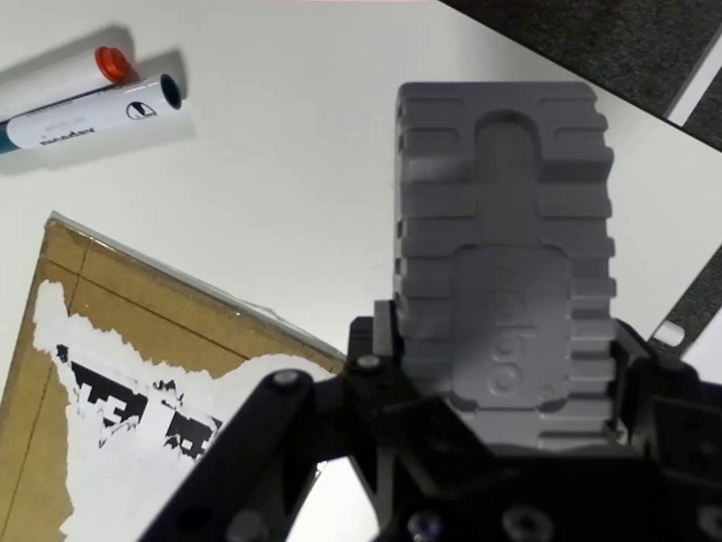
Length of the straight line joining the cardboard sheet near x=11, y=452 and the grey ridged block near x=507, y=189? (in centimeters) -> 37.9 cm
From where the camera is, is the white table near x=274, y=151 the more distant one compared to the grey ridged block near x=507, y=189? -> yes
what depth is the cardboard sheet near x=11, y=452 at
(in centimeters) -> 37.2 cm
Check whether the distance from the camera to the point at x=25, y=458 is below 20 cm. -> no
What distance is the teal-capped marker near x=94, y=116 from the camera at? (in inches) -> 10.7 in
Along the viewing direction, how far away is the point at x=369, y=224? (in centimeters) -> 28.5 cm
